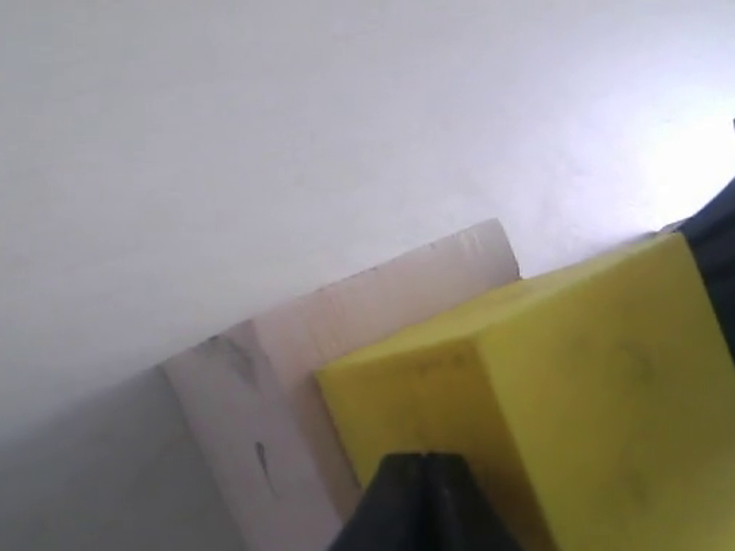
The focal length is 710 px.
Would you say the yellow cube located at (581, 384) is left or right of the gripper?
Right, judging by the image.
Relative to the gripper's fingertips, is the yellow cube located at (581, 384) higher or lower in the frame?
The yellow cube located at (581, 384) is higher in the frame.
